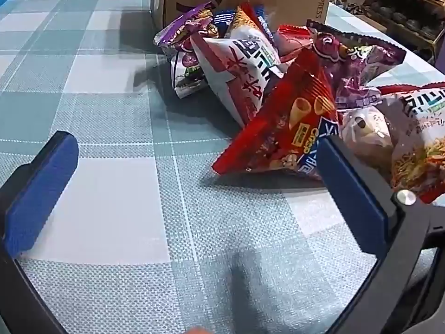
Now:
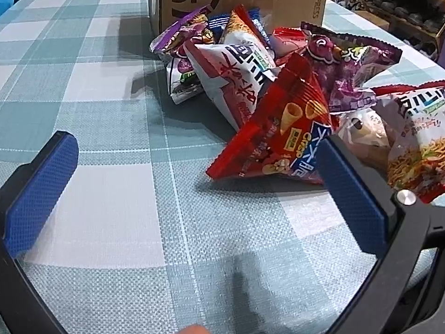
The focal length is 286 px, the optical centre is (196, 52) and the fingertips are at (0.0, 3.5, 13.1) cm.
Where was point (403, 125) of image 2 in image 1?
[407, 124]
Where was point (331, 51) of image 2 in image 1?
[337, 49]
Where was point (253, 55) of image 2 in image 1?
[260, 51]
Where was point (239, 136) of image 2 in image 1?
[246, 131]
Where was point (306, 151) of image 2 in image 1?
[313, 147]
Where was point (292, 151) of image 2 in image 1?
[299, 146]
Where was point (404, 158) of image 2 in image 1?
[409, 156]
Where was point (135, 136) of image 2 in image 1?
[138, 130]
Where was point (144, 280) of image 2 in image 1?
[148, 277]
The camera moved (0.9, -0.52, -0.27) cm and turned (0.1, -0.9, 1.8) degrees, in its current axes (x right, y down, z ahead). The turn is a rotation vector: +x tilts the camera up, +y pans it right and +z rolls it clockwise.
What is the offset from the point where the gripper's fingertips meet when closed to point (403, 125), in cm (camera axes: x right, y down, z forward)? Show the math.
Same point in image 1: (407, 124)
Lens distortion: too large to triangulate
Depth by eye ≈ 15.7 cm
Right of the camera ≈ 14.6 cm
Down from the camera ≈ 5.1 cm
Offset = (right, down, depth) − fingertips = (14.6, 5.1, 15.7) − (0.0, 3.5, 13.1) = (14.6, 1.6, 2.6) cm
Between the fingers? no
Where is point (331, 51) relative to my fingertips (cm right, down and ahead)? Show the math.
Same point in image 1: (337, 49)
Lens distortion: too large to triangulate
Depth by eye ≈ 21.0 cm
Right of the camera ≈ 10.8 cm
Down from the camera ≈ -0.1 cm
Offset = (right, down, depth) − fingertips = (10.8, -0.1, 21.0) − (0.0, 3.5, 13.1) = (10.8, -3.6, 7.9) cm
Between the fingers? no
